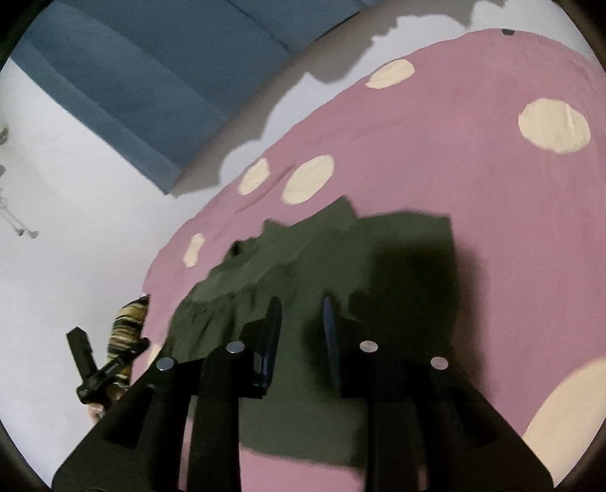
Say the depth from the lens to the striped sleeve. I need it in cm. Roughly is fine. 68 centimetres.
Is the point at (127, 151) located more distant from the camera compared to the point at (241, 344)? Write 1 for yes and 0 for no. 1
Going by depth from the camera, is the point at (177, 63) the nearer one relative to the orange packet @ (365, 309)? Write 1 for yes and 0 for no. No orange packet visible.
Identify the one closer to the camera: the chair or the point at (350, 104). Not found.
